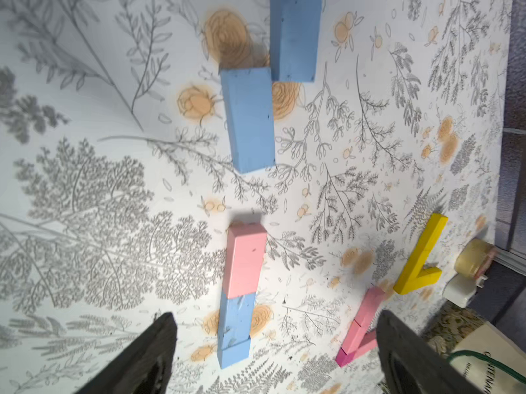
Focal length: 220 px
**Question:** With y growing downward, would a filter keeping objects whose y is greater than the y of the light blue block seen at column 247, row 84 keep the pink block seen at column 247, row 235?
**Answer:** yes

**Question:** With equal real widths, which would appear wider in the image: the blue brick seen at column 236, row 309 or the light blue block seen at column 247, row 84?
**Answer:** the light blue block

